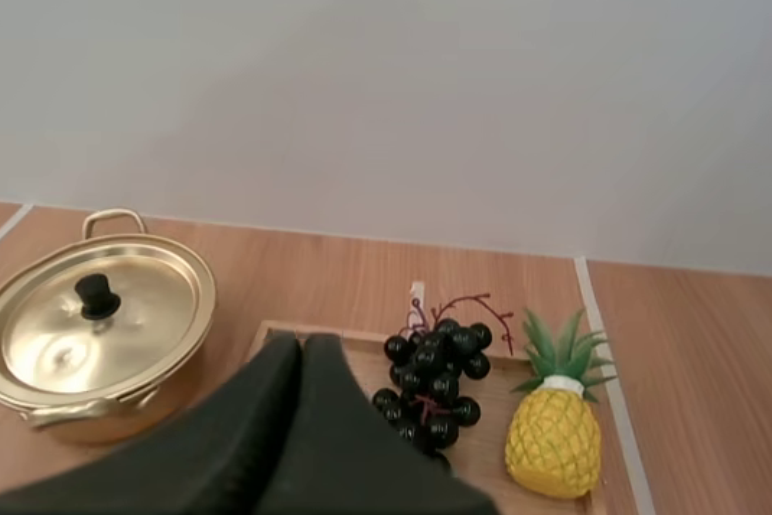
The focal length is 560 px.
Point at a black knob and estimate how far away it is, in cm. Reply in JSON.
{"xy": [100, 302], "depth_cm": 40.1}
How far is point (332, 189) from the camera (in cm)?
57.2
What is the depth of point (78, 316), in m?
0.41
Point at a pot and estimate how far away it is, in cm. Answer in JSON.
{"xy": [87, 344], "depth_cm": 38.9}
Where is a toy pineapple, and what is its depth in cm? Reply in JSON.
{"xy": [553, 442], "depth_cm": 34.7}
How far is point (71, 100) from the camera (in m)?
0.55
